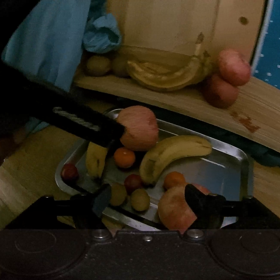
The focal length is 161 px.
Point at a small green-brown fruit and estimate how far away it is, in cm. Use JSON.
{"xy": [140, 199], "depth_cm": 19.6}
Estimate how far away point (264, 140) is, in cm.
23.2
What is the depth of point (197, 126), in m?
0.287
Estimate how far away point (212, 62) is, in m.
0.247
